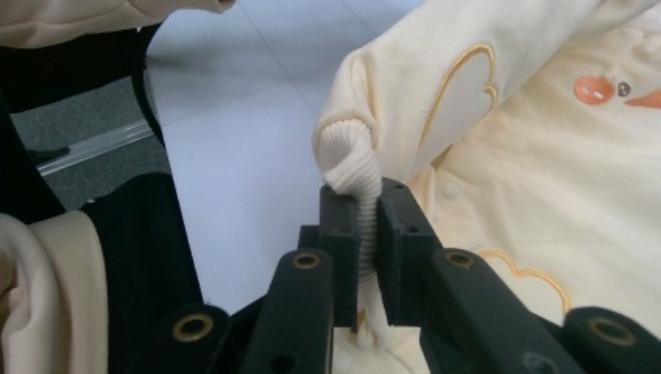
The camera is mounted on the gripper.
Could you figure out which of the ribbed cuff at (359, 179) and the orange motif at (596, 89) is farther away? The orange motif.
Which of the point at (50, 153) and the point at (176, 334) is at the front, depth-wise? The point at (176, 334).
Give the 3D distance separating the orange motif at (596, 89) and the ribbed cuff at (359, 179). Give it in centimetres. 22.8 centimetres.
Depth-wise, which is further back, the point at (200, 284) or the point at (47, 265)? The point at (47, 265).
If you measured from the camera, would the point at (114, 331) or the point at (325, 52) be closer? The point at (114, 331).
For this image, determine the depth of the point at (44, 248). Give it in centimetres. 27.8 centimetres.
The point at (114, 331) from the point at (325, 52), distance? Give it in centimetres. 27.5 centimetres.
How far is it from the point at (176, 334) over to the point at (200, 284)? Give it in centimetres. 14.1 centimetres.
